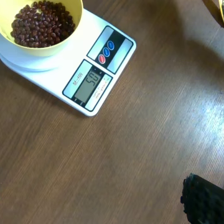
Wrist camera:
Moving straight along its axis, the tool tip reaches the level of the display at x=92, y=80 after 23.9 cm.
